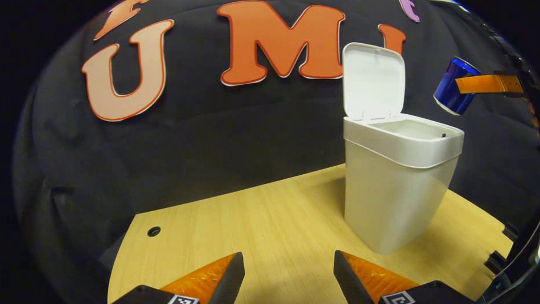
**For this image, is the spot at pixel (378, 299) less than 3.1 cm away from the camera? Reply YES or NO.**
NO.

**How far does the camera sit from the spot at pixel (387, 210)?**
24.8 cm.

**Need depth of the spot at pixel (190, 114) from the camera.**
41.7 cm.

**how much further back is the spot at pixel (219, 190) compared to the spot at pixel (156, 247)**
15.9 cm.

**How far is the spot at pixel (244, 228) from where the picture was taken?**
42.9 cm.

